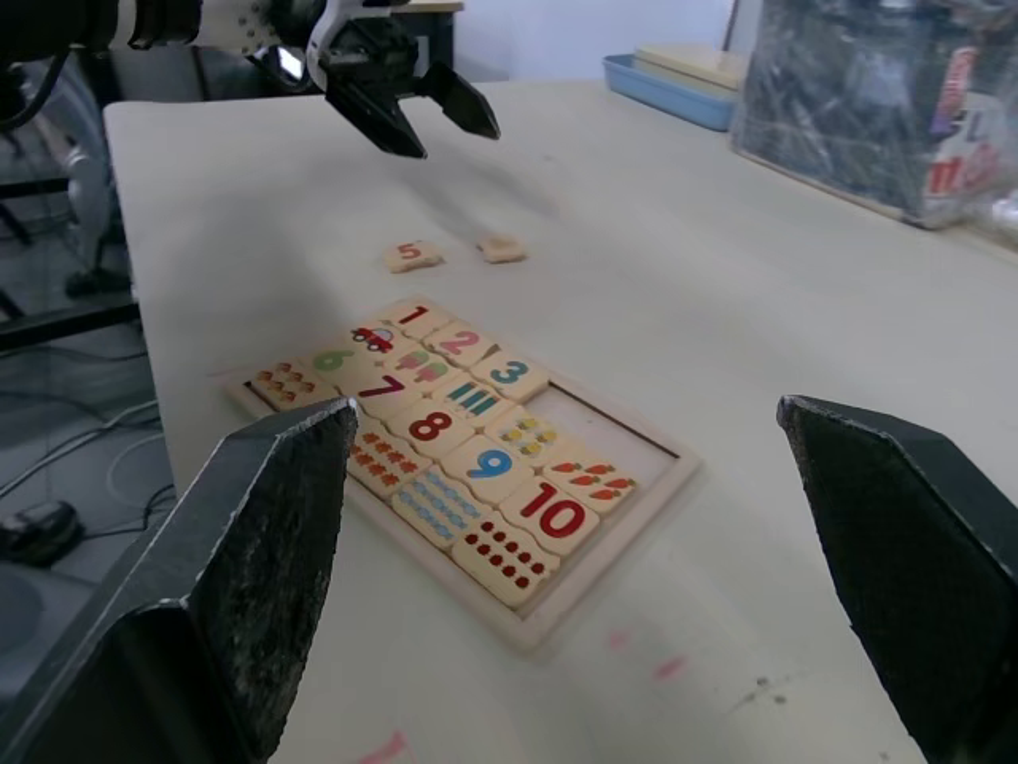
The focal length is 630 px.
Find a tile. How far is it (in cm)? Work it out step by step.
Position in the image: (500, 556)
Edge pixels: (468, 529), (540, 588)
Size in the image = sqrt((540 - 468)^2 + (588 - 529)^2) = 93 px
Real size ≈ 3.6 cm
Distance = focal length * real size / size in the image = 630 * 3.6 / 93 = 24.4 cm
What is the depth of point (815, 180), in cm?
61.3
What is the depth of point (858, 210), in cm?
57.2
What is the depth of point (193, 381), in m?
0.32
